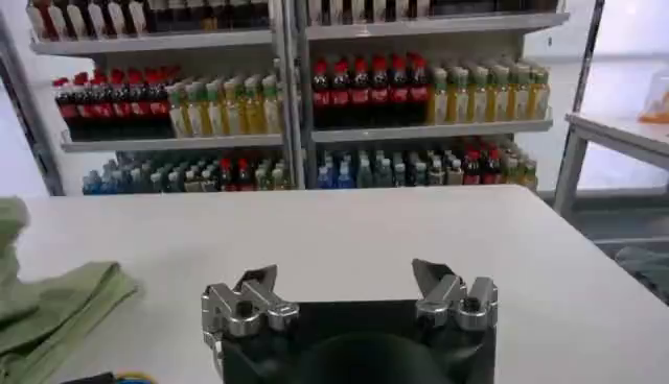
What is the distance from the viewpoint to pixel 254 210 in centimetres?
55.4

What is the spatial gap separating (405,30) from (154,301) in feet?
3.739

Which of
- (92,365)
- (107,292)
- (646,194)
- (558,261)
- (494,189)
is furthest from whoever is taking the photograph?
(646,194)

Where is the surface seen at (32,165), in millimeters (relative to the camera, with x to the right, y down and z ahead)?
(-1831, -200, 2049)

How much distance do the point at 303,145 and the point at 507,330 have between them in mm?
1071

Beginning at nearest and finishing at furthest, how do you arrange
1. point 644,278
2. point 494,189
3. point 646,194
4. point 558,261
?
point 558,261 < point 494,189 < point 644,278 < point 646,194

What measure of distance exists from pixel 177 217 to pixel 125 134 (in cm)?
101.2

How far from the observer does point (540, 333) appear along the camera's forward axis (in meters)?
0.302

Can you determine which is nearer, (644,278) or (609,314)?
(609,314)

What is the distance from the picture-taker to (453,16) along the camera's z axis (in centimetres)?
116.8

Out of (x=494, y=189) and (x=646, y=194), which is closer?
(x=494, y=189)

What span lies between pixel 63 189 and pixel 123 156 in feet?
2.686

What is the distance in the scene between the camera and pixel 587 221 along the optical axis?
193.8 centimetres

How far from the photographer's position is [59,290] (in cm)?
34.6

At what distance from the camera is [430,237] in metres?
0.458

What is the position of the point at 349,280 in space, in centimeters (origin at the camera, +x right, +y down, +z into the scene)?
(1.2, 9.0, 38.4)

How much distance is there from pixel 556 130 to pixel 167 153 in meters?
1.903

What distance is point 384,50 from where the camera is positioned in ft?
4.702

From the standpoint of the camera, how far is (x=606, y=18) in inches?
64.08

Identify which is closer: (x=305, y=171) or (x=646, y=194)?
(x=305, y=171)

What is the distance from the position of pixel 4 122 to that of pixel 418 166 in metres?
2.328

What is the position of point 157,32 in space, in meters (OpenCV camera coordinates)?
(-0.649, -0.593, 1.226)

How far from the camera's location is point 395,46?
1446 mm
